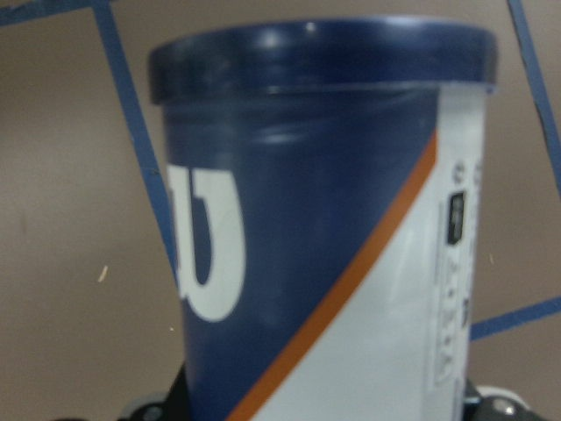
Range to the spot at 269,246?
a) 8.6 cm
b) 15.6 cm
a
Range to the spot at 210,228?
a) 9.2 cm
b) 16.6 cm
a
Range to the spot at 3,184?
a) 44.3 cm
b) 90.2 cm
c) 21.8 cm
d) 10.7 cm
c
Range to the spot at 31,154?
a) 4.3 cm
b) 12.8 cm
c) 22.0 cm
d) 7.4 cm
c
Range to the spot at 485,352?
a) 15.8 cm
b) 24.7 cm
b
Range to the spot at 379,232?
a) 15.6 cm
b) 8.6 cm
b
